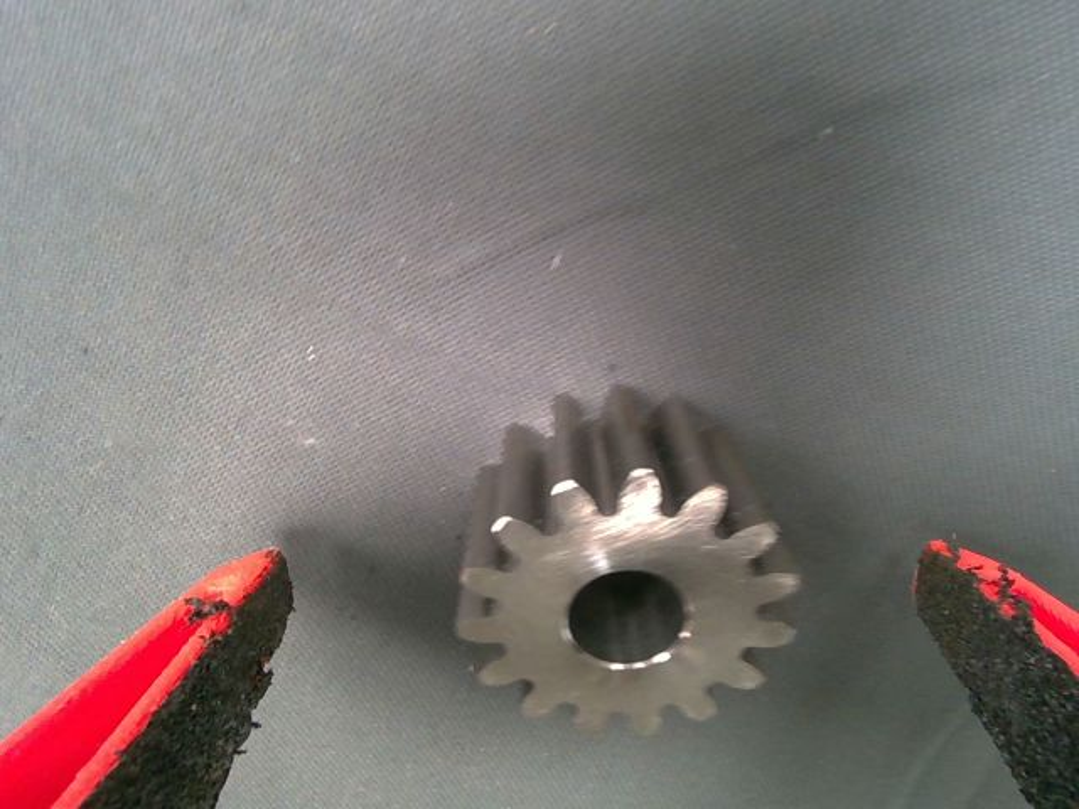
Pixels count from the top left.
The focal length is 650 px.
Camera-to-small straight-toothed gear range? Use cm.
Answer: 8.9 cm
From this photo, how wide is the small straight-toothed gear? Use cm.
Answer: 4.2 cm
